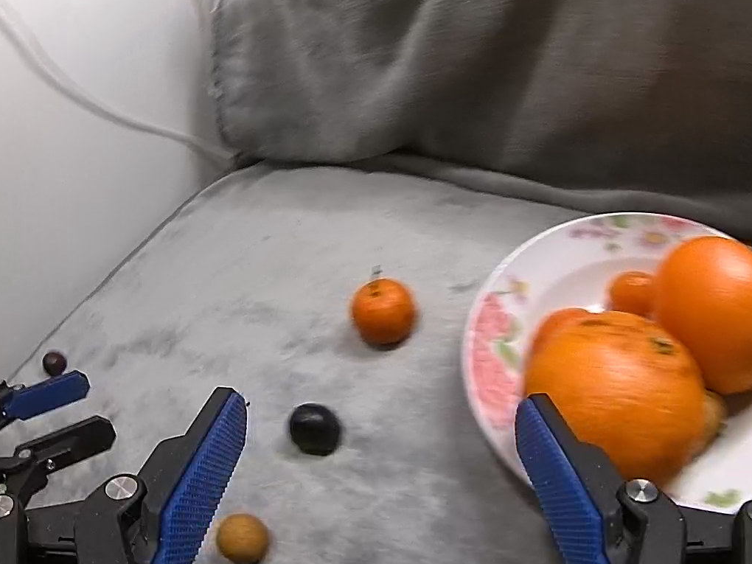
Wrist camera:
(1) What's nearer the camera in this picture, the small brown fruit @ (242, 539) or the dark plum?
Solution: The small brown fruit
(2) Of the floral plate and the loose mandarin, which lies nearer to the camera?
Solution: The floral plate
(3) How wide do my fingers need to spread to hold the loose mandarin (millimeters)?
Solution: 39 mm
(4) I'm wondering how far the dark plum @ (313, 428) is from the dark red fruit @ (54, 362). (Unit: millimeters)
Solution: 263 mm
